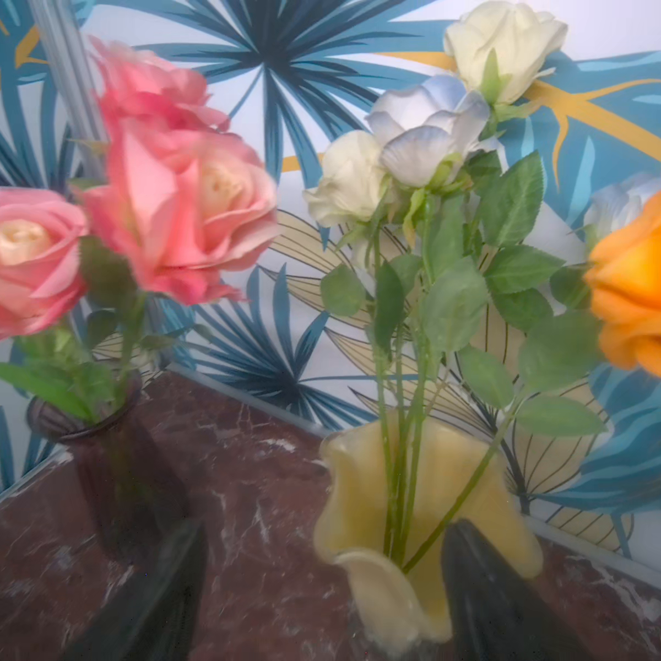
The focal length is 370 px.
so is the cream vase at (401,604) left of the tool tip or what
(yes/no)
no

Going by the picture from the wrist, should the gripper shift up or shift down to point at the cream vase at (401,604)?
down

